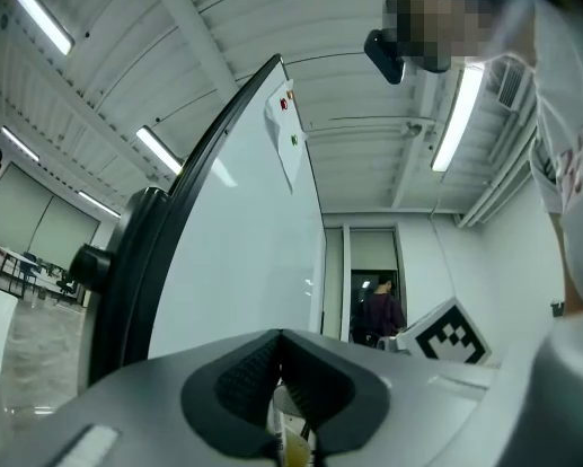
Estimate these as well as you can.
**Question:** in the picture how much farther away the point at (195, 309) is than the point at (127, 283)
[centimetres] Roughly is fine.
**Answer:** 5

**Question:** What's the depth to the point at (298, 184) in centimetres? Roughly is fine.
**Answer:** 47

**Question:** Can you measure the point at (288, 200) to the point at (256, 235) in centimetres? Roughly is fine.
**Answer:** 17

